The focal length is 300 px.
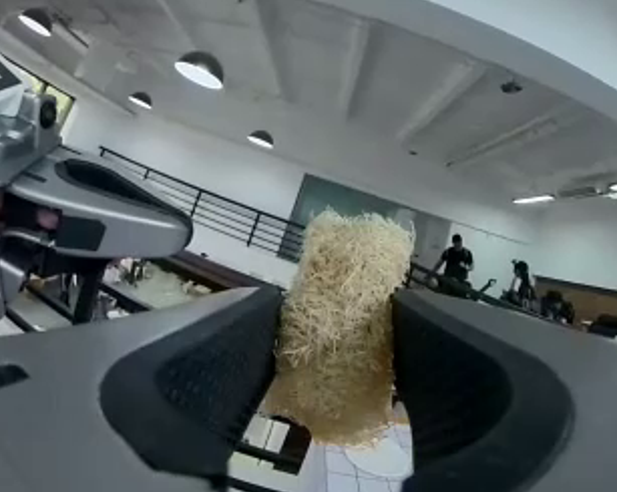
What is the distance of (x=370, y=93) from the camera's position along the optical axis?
15.464 ft

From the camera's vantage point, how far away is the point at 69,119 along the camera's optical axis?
6527 mm

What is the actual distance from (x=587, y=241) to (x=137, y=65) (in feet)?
33.964

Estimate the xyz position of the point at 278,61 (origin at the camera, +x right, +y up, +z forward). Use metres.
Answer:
(-0.594, 3.159, 4.641)

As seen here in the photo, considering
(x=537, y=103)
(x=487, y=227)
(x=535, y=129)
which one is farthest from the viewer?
(x=487, y=227)

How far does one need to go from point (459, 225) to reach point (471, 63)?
425.9 centimetres

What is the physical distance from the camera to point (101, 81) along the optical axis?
424.2 centimetres

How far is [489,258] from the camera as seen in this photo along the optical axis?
6.320m

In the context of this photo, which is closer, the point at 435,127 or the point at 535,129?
the point at 535,129

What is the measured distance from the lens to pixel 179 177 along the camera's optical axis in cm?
723.6

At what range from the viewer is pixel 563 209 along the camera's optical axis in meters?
5.188

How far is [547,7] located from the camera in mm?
800

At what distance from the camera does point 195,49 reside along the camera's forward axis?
190.71 inches

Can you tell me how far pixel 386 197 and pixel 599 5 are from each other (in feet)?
18.941

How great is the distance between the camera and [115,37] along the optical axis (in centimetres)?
486.2

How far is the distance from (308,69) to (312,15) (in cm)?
155.6

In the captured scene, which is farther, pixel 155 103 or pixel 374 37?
pixel 155 103

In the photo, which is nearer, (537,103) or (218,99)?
(537,103)

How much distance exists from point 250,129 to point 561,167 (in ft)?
21.516

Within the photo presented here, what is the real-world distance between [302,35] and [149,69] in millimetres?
5043

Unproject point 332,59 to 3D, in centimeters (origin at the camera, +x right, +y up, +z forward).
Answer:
(32.9, 278.7, 399.4)

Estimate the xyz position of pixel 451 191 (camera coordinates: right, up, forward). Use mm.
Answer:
(3174, 1090, 6313)

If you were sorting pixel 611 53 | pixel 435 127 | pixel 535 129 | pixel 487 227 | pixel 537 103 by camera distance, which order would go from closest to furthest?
pixel 611 53, pixel 537 103, pixel 535 129, pixel 435 127, pixel 487 227
